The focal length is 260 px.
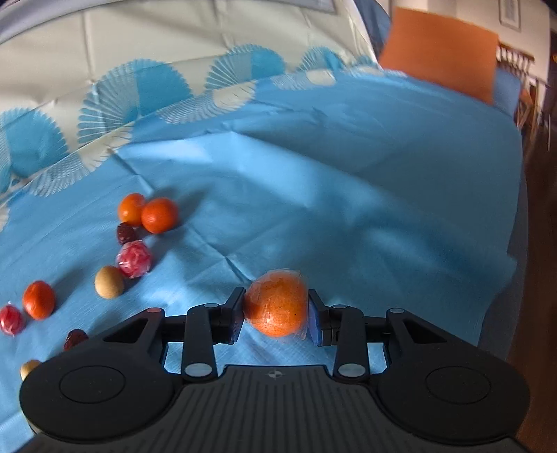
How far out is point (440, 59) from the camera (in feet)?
2.353

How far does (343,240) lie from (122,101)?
49.3 centimetres

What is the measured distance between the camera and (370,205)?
200 mm

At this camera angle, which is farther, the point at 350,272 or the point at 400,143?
the point at 400,143

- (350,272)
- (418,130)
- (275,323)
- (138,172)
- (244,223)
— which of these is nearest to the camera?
(275,323)

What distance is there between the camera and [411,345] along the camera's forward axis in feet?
0.210

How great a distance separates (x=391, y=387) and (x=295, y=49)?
813 millimetres

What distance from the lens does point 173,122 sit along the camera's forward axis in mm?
449

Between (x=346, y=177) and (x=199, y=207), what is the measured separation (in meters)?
0.144

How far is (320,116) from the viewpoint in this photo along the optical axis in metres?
0.427

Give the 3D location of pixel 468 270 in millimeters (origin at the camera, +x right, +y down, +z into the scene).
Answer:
(146, 28, 158)

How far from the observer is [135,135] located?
16.41 inches

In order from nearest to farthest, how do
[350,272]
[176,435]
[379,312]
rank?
[176,435] → [379,312] → [350,272]

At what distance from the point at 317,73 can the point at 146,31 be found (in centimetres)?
48.6

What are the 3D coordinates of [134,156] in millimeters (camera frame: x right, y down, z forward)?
(-225, -123, 359)

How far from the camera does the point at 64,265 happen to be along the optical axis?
0.205 metres

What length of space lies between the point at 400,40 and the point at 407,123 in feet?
2.676

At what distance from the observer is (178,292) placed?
0.588ft

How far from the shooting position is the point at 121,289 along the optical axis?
18.1 centimetres

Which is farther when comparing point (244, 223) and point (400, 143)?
point (400, 143)

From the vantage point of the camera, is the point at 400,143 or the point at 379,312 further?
the point at 400,143

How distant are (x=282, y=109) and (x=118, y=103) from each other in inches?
13.03

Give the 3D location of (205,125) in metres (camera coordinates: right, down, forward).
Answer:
(-0.125, -0.190, 0.420)
